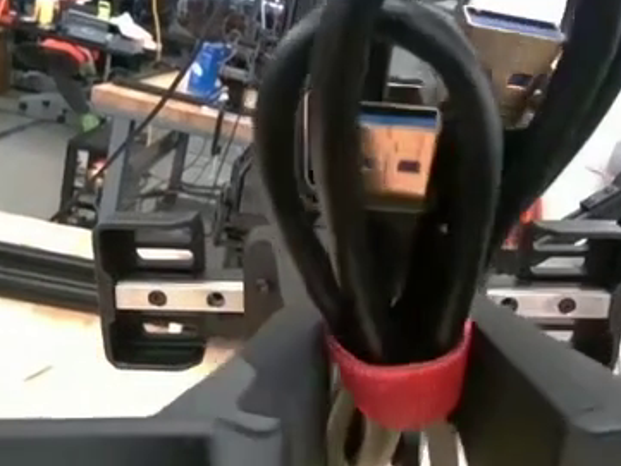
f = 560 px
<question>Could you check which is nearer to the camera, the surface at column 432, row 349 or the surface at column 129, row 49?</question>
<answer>The surface at column 432, row 349</answer>
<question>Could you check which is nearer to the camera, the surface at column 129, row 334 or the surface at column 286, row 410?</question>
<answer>The surface at column 286, row 410</answer>
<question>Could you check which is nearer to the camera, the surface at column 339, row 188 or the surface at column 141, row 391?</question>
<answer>The surface at column 339, row 188</answer>
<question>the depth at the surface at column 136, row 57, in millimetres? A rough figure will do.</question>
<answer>3613mm</answer>
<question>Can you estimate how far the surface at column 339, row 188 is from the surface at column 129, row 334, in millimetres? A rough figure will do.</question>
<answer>153mm</answer>
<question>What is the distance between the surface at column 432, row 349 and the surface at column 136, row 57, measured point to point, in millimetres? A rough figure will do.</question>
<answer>3886mm</answer>
